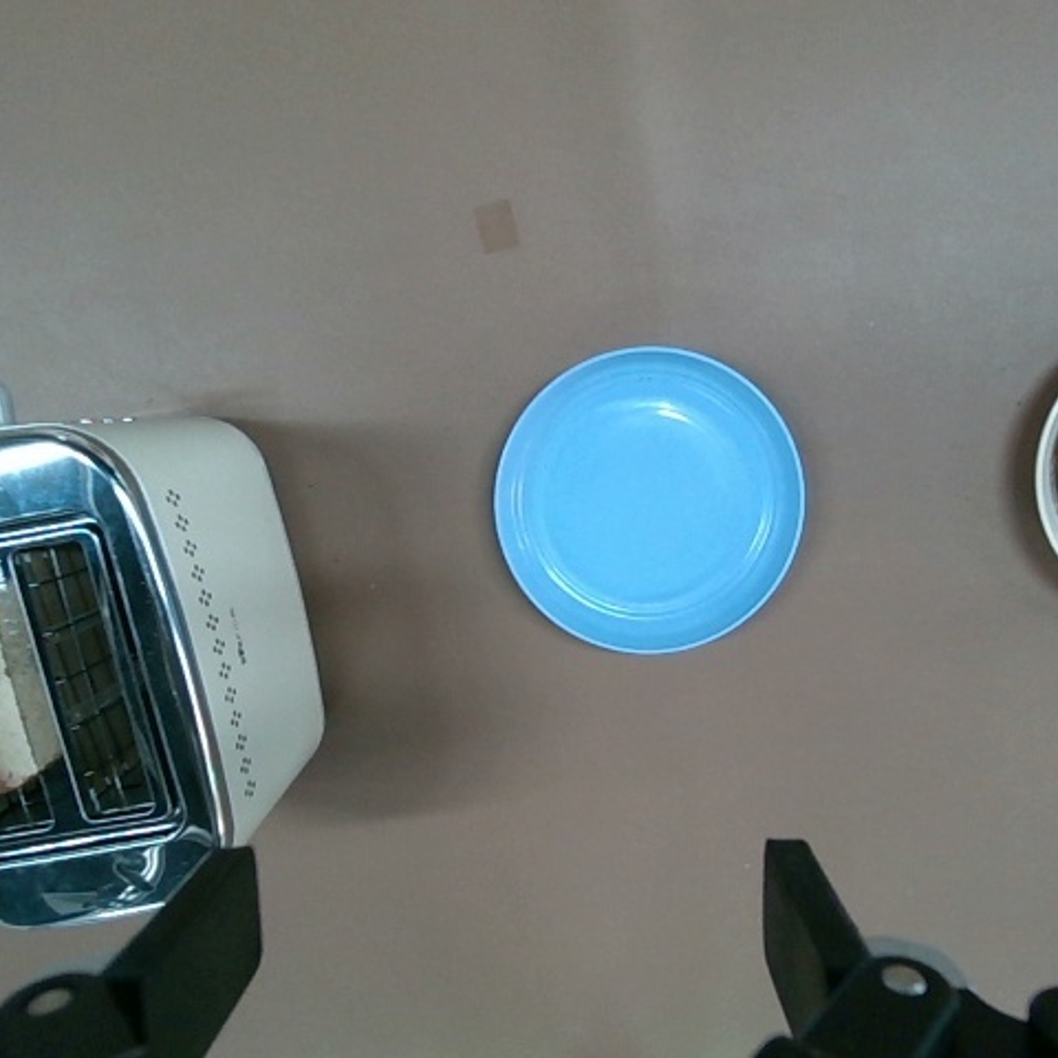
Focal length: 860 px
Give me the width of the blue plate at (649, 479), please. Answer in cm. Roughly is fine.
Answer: About 20cm
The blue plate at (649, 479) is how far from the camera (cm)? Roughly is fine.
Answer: About 56cm
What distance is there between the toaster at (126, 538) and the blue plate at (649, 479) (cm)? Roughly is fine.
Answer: About 31cm
